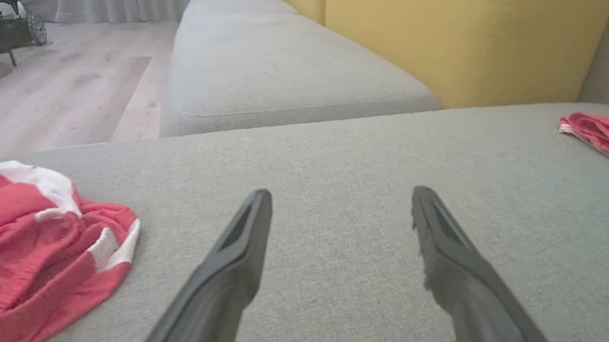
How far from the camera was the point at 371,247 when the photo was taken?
268 millimetres

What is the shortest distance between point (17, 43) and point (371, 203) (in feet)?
9.966

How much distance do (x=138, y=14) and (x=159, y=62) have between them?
169.3cm

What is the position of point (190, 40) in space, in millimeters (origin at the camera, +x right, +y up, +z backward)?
(-327, 379, -1055)

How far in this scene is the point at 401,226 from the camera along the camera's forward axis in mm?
287

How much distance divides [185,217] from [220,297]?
247 mm

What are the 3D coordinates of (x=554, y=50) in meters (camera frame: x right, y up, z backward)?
(0.506, 0.246, -0.665)

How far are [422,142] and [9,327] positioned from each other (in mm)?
391

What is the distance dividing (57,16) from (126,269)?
4.063m

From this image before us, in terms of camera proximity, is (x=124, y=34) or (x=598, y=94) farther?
(x=124, y=34)

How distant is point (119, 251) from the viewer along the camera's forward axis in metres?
0.260

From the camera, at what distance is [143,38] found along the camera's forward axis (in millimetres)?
2849

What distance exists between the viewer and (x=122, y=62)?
222.1 centimetres

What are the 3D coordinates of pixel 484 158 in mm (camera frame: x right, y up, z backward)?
(201, 14, -379)

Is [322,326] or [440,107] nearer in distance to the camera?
[322,326]

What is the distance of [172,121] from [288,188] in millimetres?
394

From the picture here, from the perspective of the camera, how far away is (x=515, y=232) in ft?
0.917

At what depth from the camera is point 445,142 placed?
418 millimetres

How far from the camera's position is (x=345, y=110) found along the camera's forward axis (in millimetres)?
675

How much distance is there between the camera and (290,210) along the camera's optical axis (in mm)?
308

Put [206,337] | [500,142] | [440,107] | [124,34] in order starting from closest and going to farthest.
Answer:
[206,337] < [500,142] < [440,107] < [124,34]

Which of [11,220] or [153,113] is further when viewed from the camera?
[153,113]

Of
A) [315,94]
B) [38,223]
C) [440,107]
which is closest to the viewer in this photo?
[38,223]
